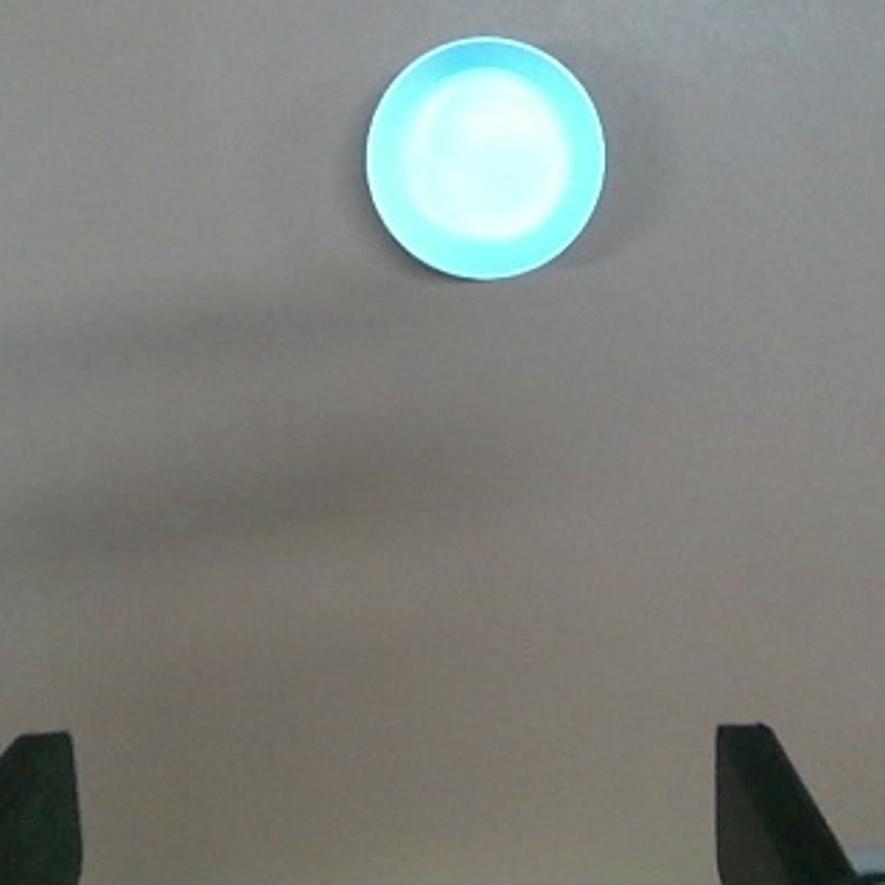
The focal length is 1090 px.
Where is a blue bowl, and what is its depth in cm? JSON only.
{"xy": [485, 158], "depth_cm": 58.3}
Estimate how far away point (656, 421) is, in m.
0.615
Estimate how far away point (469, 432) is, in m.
0.619
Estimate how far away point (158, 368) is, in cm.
61.5
